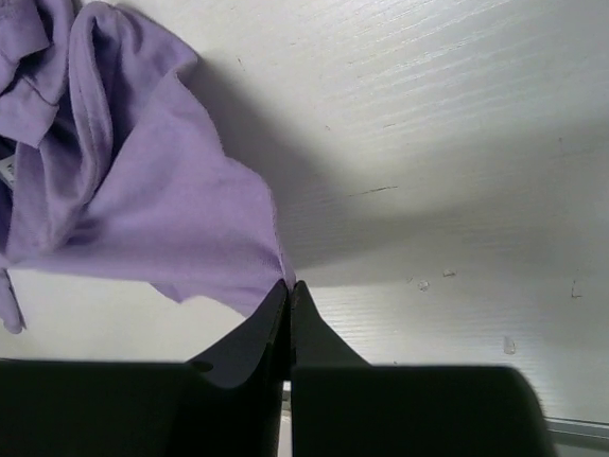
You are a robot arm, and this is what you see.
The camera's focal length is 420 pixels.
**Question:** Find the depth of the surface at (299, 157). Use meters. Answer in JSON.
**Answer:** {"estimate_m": 0.186}

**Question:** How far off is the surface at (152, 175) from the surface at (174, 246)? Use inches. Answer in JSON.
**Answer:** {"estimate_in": 1.7}

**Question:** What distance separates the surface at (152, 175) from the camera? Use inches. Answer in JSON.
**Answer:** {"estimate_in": 8.0}

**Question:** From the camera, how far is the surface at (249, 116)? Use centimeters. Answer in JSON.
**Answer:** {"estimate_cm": 18.4}

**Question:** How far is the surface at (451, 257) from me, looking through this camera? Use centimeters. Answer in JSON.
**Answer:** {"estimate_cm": 18.5}

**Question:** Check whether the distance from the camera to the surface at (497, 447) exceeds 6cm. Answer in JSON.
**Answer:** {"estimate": false}

